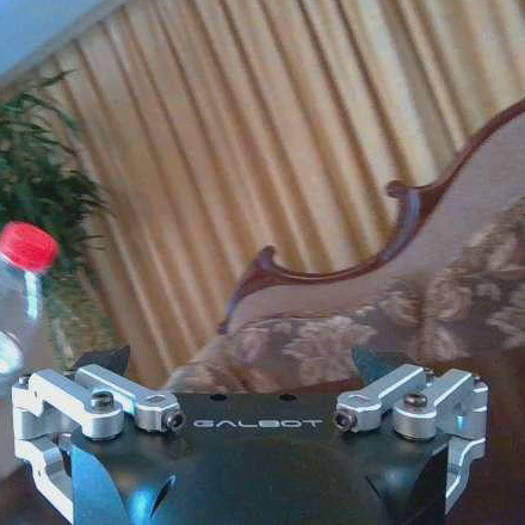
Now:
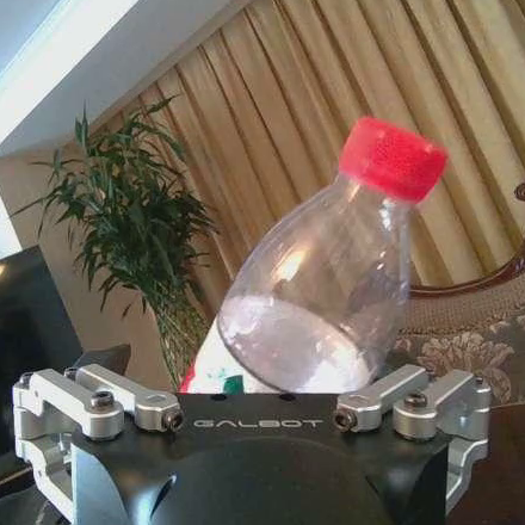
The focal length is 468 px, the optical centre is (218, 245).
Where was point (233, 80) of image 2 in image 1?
[134, 60]
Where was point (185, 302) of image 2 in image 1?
[76, 285]
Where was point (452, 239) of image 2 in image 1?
[335, 230]
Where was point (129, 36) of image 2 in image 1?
[21, 1]
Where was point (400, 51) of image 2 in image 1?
[295, 49]
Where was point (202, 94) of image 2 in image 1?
[102, 72]
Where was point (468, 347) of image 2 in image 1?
[339, 329]
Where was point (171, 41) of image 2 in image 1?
[69, 12]
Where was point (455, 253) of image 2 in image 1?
[336, 243]
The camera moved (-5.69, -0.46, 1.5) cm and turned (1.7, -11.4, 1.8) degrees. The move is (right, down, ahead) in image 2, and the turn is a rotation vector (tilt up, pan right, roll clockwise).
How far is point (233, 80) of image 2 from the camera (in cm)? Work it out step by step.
Same point in image 1: (134, 60)
Lens distortion: small
With the camera's turn undone = (134, 60) rotated by (-1.7, 11.4, -1.8) degrees = (223, 80)
Disparity in x = 223 − 233 = -10 px
Pixels from centre = 223 − 218 = 5 px
Depth = (focal length × move right − pixels from centre × move ahead) / disparity = (468 × (-5.69) − 5 × 1.5) / (-10) = (-2662.92 − 7.5) / (-10) = -2670.42 / (-10) = 267.0 cm
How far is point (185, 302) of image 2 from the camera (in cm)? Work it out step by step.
Same point in image 1: (76, 285)
Lens distortion: small
With the camera's turn undone = (76, 285) rotated by (-1.7, 11.4, -1.8) degrees = (174, 300)
Disparity in x = 174 − 185 = -11 px
Pixels from centre = 174 − 218 = -44 px
Depth = (focal length × move right − pixels from centre × move ahead) / disparity = (468 × (-5.69) − (-44) × 1.5) / (-11) = (-2662.92 − (-66)) / (-11) = -2596.92 / (-11) = 236.1 cm
